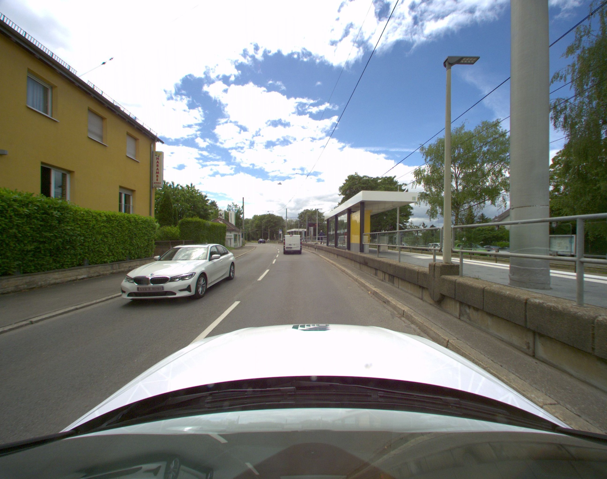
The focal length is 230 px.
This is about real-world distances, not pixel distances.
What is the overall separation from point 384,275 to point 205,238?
15.7 meters

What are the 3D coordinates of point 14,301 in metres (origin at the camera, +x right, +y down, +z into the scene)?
(-7.01, 1.50, 5.43)

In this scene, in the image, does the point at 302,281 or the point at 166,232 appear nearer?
the point at 302,281

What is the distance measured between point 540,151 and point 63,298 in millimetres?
10218

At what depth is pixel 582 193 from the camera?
11655mm

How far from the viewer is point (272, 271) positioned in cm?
1091

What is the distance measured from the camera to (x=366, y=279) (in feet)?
25.4

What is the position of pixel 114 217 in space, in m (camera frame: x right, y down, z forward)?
(-7.89, -0.84, 9.27)

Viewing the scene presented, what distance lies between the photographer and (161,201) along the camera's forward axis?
19114 millimetres

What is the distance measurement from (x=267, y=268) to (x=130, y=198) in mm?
9917

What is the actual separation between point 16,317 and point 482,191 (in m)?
30.0

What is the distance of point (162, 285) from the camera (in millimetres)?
5967

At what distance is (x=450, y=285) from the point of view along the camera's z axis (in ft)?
12.9

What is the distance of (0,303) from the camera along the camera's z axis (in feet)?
16.9

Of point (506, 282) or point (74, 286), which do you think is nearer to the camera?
point (506, 282)

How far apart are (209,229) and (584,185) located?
79.0 ft

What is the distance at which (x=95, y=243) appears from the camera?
27.8 feet

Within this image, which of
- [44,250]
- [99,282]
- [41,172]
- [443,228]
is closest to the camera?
[443,228]

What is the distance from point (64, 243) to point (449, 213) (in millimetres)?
10982

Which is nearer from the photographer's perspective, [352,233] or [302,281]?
[302,281]

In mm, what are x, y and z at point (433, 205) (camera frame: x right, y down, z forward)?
(13128, -3427, 23701)

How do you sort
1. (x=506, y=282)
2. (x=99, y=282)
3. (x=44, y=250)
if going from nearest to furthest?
(x=506, y=282), (x=44, y=250), (x=99, y=282)

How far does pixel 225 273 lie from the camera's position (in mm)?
8111
